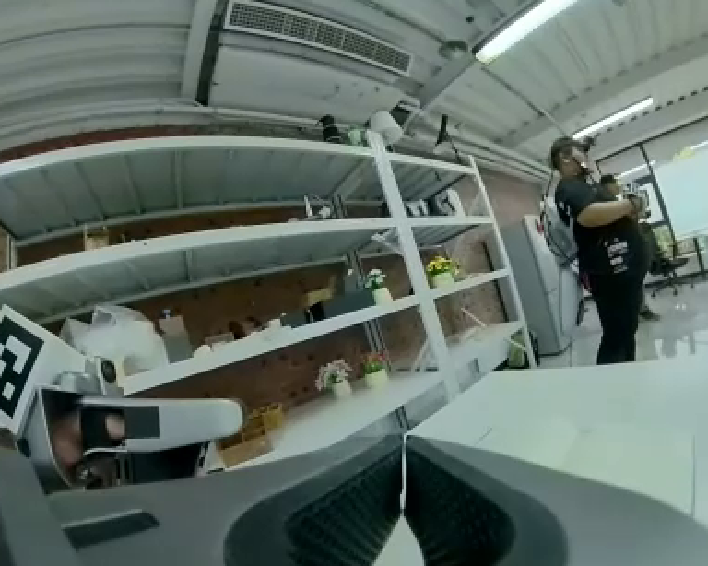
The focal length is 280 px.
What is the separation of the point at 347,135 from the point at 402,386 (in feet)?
4.536

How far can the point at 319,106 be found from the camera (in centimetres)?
191.1

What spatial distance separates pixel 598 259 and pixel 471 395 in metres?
1.180

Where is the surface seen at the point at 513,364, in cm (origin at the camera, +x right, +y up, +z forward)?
(155.3, -79.9, 237.5)

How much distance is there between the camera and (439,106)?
2.621 m

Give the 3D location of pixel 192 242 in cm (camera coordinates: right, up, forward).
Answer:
(-56.8, 14.5, 94.0)

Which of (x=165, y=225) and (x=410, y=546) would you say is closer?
(x=410, y=546)

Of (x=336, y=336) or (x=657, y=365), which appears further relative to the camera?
(x=336, y=336)

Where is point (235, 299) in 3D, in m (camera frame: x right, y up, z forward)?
(-0.678, -0.088, 1.566)

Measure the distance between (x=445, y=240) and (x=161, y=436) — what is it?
2378mm

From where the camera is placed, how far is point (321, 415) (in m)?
1.232

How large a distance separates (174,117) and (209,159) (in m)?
0.810

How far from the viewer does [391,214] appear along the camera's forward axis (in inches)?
56.28

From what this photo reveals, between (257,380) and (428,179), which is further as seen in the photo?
(428,179)

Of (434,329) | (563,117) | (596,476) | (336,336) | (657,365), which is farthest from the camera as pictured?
(563,117)

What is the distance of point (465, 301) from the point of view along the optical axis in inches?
98.76

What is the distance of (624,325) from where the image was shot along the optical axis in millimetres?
1057

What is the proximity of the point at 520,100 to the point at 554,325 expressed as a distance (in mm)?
2607

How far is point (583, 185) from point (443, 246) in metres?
1.401

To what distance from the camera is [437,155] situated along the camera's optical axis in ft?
8.955

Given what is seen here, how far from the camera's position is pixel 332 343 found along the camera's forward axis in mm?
1771

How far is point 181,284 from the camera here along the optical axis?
1372mm

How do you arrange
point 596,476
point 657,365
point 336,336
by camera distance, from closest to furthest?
point 596,476, point 657,365, point 336,336
